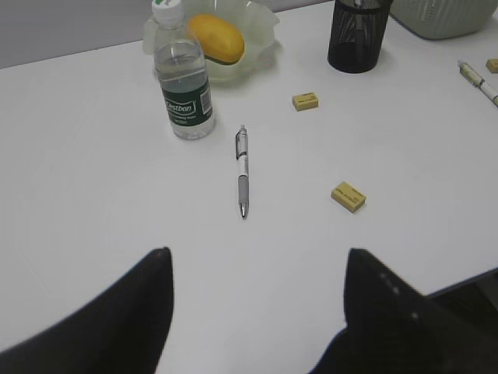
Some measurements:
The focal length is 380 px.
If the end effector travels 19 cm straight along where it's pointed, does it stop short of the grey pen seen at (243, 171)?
yes

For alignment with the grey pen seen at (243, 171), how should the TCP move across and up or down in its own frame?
left 1.2 cm and down 9.0 cm

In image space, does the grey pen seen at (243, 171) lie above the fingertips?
yes

